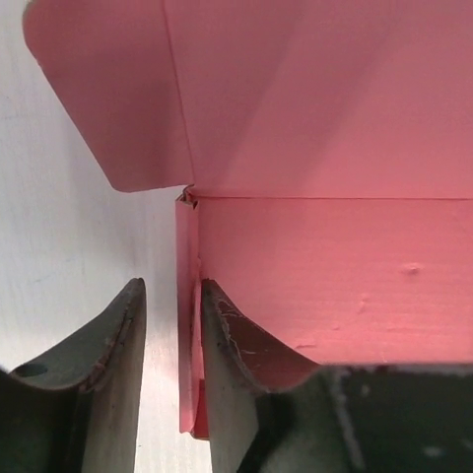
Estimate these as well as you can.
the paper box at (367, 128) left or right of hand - Right
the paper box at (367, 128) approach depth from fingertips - 0.7 centimeters
